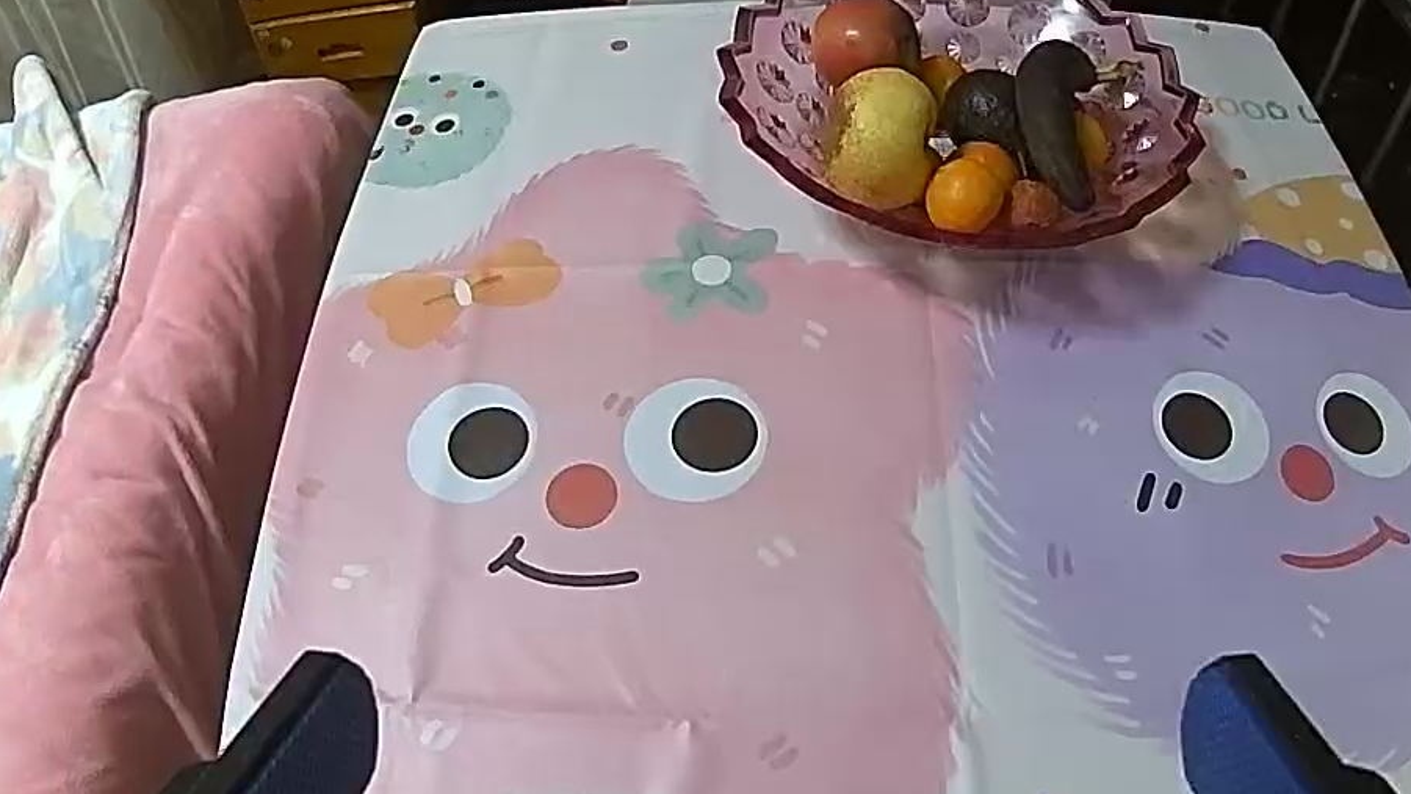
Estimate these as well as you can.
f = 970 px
1. In top-left-origin pixel coordinates, is the y of the orange near x=970, y=193 minus the y of the dark avocado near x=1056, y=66 negative or positive?
positive
2. Which of the orange near x=970, y=193 or the dark avocado leaves more empty space between itself and the top of the image?
the orange
